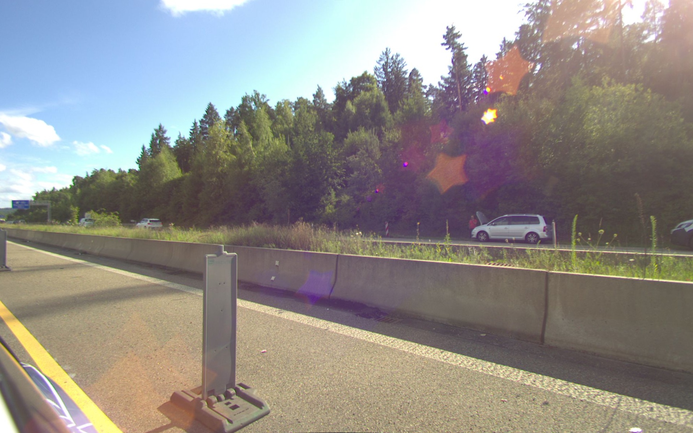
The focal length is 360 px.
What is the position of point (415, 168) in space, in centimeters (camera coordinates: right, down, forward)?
(644, -397, 3135)

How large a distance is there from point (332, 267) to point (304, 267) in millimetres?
785

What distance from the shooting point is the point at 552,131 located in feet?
73.1

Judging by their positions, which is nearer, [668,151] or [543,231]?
[543,231]

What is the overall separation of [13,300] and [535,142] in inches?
1003

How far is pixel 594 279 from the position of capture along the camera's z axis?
4.15 meters

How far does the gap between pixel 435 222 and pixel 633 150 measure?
519 inches

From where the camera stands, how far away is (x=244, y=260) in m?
8.64

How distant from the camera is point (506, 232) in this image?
20337mm

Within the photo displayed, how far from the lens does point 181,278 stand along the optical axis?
33.6ft

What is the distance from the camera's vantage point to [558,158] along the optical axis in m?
22.4

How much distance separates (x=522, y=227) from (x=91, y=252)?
71.5 feet

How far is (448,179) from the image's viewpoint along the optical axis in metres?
30.0

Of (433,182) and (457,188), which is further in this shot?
(433,182)

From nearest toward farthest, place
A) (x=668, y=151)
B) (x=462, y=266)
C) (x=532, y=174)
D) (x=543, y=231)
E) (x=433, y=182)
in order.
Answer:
(x=462, y=266)
(x=543, y=231)
(x=668, y=151)
(x=532, y=174)
(x=433, y=182)

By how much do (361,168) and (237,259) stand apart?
26720mm

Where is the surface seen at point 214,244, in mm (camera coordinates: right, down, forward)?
(-3584, 811, 10194)

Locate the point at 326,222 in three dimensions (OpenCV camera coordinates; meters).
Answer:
(-1.44, 0.69, 36.54)

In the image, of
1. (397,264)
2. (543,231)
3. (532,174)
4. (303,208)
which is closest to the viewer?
(397,264)

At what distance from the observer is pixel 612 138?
65.1ft

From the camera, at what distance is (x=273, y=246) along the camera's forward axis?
8.26 m

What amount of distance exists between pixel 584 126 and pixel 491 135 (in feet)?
17.6

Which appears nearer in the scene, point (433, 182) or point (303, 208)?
point (433, 182)
